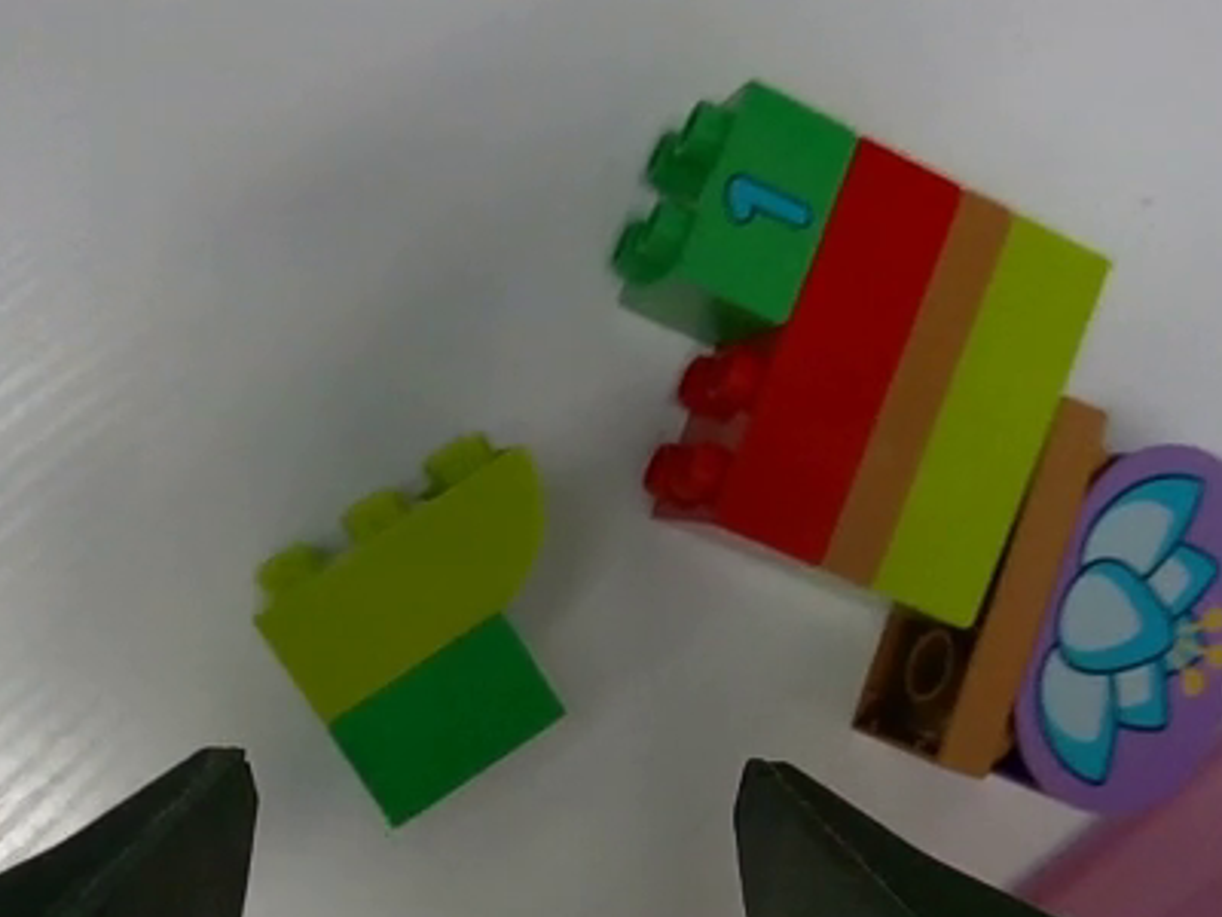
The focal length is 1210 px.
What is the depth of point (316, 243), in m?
0.198
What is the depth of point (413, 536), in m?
0.175
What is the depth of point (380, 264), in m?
0.200
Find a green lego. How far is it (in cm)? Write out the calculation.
Pixel: (716, 261)
Opposite edges: (683, 331), (777, 92)
Size in pixels = √((777 − 683)² + (331 − 92)²) = 257 px
Actual size ≈ 3.9 cm
Distance from the camera = focal length × actual size ÷ size in pixels = 1210 × 3.9 ÷ 257 = 18.4 cm
